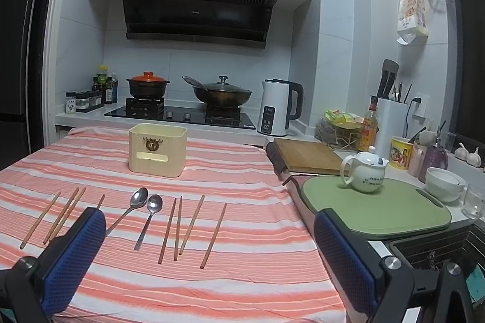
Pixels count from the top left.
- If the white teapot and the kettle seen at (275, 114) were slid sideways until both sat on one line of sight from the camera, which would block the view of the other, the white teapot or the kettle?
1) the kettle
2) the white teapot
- 2) the white teapot
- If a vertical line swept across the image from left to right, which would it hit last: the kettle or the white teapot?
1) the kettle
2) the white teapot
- 2) the white teapot
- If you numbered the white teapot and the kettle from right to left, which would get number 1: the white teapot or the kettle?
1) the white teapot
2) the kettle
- 1) the white teapot
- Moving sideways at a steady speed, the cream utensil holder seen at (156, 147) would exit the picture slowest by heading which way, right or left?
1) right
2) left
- 1) right
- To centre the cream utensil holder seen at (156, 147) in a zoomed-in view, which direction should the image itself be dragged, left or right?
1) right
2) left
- 1) right
